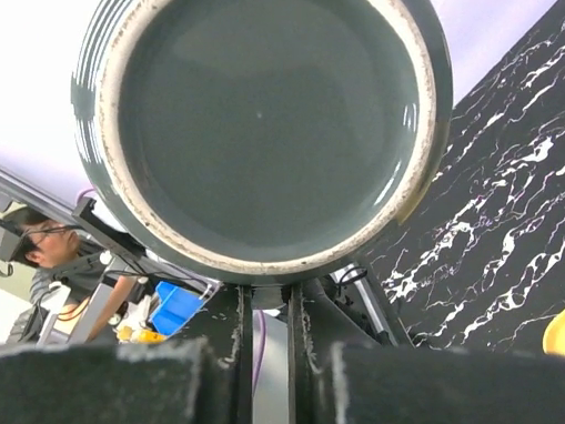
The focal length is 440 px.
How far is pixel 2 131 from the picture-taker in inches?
29.56

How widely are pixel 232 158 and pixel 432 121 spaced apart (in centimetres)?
4.2

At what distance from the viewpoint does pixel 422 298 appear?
59.9 cm

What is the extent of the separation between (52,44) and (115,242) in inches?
15.27

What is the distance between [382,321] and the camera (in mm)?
633

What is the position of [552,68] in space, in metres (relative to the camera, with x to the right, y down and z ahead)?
(0.400, -0.213, 0.638)

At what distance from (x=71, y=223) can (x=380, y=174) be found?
0.85m

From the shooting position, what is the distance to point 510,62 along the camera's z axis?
0.73m

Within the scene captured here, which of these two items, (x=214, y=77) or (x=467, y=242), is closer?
(x=214, y=77)

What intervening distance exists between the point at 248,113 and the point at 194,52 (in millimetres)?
16

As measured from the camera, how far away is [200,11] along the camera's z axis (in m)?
0.08

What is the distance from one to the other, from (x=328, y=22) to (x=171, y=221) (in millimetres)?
52

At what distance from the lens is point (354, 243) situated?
0.10 metres

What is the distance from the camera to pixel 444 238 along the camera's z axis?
2.055ft

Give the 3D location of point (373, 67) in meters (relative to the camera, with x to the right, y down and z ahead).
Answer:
(0.018, -0.029, 0.088)

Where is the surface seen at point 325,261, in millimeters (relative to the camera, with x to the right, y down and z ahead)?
(10, 11, 99)

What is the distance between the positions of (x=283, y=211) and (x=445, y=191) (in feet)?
2.09

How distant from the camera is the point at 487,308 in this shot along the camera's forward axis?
511 mm

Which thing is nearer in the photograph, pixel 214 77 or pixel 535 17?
pixel 214 77

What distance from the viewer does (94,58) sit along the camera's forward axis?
79 mm

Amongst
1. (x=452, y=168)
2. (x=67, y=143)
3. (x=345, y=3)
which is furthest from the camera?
(x=67, y=143)

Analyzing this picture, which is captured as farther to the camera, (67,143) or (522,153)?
(67,143)

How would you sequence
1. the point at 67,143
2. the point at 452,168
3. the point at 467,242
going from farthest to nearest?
the point at 67,143, the point at 452,168, the point at 467,242
